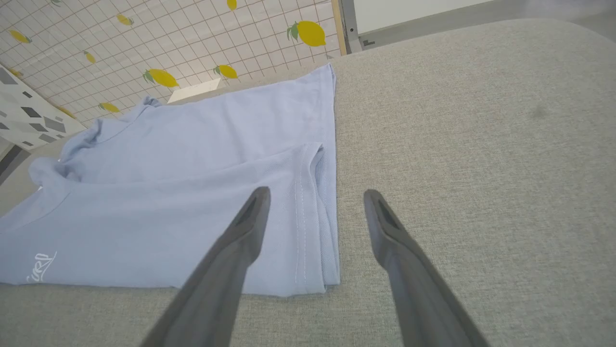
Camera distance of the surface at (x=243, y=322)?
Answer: The estimated depth of the surface at (x=243, y=322) from the camera is 16.8 centimeters.
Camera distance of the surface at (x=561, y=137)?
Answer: The estimated depth of the surface at (x=561, y=137) from the camera is 18.4 centimeters.
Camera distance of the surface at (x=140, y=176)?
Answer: The estimated depth of the surface at (x=140, y=176) from the camera is 29.4 centimeters.
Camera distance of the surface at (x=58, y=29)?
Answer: The estimated depth of the surface at (x=58, y=29) from the camera is 75.8 centimeters.
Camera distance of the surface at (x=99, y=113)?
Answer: The estimated depth of the surface at (x=99, y=113) from the camera is 106.2 centimeters.
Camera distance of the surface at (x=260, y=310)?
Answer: The estimated depth of the surface at (x=260, y=310) from the camera is 16.9 centimeters.
